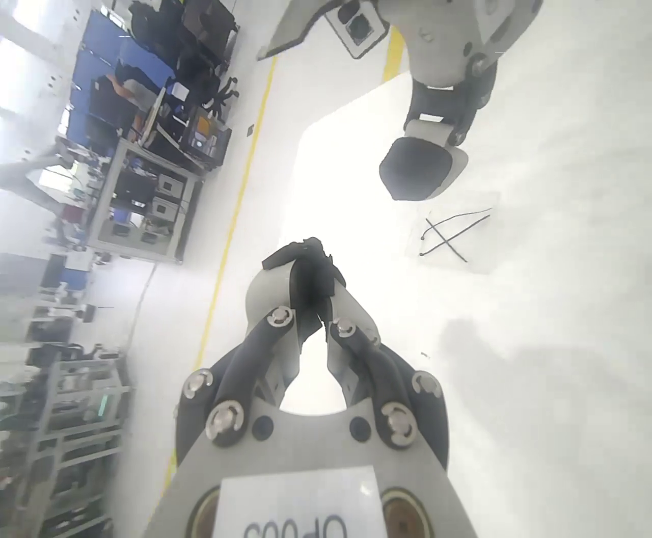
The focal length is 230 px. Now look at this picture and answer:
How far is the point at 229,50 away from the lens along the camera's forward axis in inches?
134.62

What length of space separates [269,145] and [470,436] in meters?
2.330

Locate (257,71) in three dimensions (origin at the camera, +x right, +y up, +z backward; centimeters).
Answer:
(-64.9, 226.5, -263.0)

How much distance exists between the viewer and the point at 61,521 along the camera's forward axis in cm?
241.5

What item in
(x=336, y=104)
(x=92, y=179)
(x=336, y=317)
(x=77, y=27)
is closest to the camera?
(x=336, y=317)

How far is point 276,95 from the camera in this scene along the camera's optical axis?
219.6cm

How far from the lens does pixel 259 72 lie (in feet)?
8.550

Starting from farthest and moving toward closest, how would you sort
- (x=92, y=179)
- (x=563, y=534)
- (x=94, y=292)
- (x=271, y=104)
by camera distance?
(x=94, y=292) > (x=92, y=179) > (x=271, y=104) > (x=563, y=534)

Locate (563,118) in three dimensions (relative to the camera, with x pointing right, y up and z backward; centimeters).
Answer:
(29.8, 17.8, -27.1)

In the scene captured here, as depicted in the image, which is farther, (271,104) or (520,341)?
(271,104)

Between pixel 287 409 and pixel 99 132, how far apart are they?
3.618 metres

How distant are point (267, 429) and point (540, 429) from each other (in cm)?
32.2

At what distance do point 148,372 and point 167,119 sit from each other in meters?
3.038

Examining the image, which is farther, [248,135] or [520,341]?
[248,135]

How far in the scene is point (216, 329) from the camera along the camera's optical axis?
201.8 cm

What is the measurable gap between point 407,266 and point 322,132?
1.373 feet

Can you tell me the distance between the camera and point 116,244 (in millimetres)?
2557

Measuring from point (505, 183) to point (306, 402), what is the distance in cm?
46.6

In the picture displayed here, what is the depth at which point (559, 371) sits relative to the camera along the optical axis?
23.2cm

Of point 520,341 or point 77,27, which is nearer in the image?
point 520,341

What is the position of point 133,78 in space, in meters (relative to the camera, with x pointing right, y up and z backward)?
(-2.166, 2.277, -2.736)

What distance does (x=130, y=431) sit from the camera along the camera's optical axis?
2721mm

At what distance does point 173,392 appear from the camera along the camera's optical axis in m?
2.278
